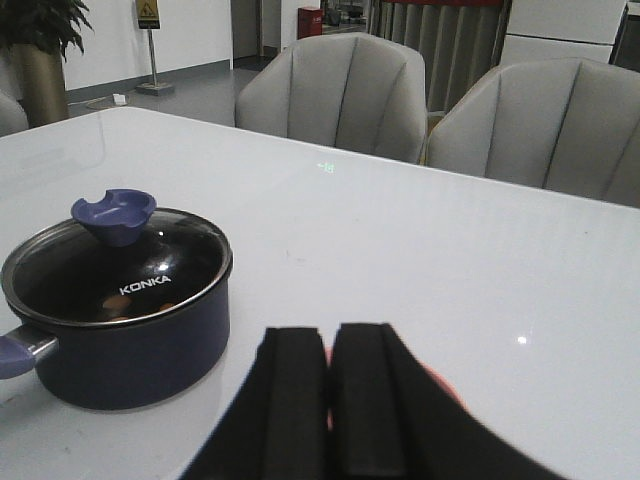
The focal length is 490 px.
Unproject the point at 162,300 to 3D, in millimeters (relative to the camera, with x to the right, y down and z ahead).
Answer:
(-114, 53, 363)

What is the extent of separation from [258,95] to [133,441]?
0.979 m

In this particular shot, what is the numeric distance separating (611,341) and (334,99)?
0.908 meters

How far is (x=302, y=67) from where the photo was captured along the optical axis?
4.033 ft

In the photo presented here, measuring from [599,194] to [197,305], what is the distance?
3.008ft

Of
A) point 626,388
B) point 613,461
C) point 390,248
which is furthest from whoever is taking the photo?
point 390,248

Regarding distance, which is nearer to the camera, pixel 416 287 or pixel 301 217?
pixel 416 287

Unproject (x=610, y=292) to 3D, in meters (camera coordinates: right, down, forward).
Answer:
(0.327, 0.071, 0.554)

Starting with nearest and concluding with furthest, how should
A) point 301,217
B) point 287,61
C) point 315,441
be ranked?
point 315,441 → point 301,217 → point 287,61

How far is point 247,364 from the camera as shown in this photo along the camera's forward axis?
1.409 ft

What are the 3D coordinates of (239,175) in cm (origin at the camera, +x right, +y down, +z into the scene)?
(-12.8, -8.7, 81.0)

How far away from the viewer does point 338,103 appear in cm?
124.2

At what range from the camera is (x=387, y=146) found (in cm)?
113.9

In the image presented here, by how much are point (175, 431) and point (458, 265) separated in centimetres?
36.9

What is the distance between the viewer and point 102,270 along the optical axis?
0.378 meters

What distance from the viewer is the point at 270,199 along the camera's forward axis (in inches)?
28.86

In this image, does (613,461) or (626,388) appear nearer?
(613,461)

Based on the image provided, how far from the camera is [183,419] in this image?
14.78 inches

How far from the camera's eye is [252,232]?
640 millimetres

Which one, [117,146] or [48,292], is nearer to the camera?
[48,292]

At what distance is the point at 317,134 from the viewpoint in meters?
1.264

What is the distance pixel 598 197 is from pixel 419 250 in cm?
58.6

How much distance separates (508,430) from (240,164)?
0.612 m
